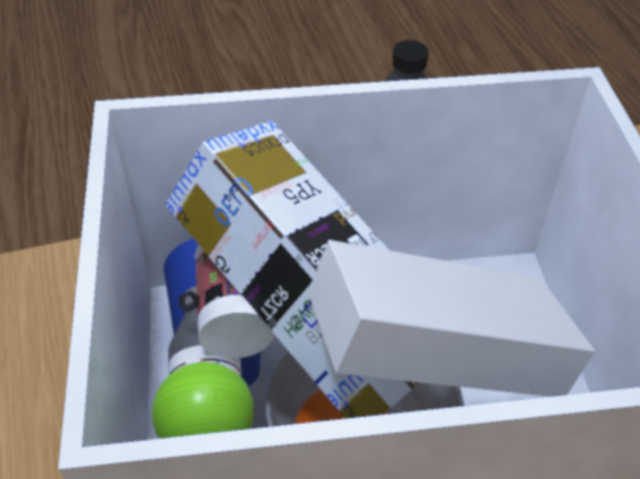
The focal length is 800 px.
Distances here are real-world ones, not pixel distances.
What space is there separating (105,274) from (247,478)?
172mm

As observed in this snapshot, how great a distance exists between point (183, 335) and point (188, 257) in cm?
11.3

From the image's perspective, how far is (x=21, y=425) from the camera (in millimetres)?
672

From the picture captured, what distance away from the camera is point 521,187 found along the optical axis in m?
0.725

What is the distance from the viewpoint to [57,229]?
1.638 meters

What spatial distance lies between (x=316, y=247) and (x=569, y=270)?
0.305 metres

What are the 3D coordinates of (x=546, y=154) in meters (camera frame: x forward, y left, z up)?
(0.697, -0.197, 0.075)

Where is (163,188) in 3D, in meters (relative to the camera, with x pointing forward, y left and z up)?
(0.672, 0.131, 0.043)

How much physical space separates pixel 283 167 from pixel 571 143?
0.924 ft

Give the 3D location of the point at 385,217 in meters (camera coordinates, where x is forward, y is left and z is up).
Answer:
(0.733, -0.060, 0.021)

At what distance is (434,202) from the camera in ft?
2.383

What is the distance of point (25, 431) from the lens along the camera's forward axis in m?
0.668

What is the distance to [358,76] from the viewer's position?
1.985m

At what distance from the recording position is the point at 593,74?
2.099 feet

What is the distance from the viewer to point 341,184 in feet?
2.277

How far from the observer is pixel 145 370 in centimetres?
68.0
